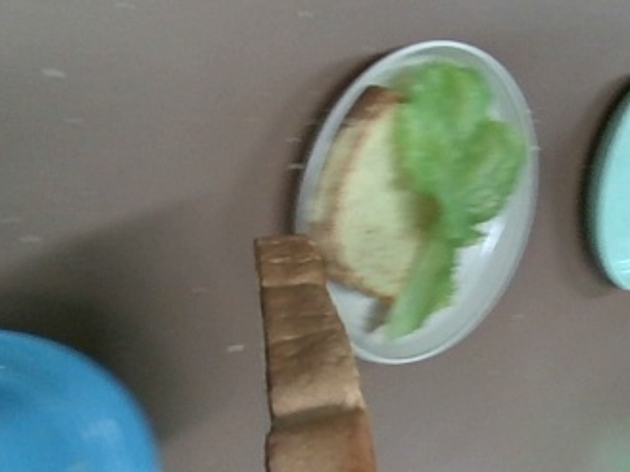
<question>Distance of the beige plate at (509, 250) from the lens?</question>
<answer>0.526 m.</answer>
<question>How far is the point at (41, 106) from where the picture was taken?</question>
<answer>0.334 m.</answer>
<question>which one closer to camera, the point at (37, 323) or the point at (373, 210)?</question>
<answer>The point at (37, 323).</answer>
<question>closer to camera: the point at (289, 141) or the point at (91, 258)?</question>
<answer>The point at (91, 258).</answer>
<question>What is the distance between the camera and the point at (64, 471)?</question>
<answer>0.366 m.</answer>
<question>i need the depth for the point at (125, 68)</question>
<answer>0.353 m.</answer>
